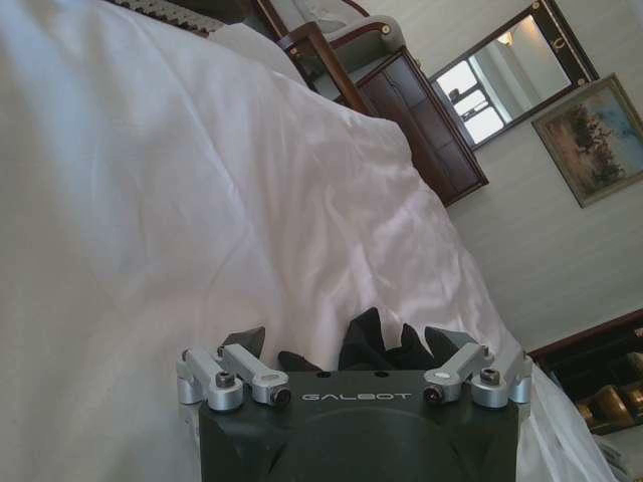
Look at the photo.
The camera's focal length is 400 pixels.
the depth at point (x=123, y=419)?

14.4 centimetres

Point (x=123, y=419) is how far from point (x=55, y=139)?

11.3 centimetres

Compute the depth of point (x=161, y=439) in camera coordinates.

15.3 centimetres

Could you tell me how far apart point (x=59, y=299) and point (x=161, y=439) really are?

6.5 centimetres

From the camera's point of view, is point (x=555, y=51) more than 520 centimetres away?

nope

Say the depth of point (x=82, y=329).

14.3 centimetres

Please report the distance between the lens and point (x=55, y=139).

15.8 centimetres

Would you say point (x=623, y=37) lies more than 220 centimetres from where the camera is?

yep

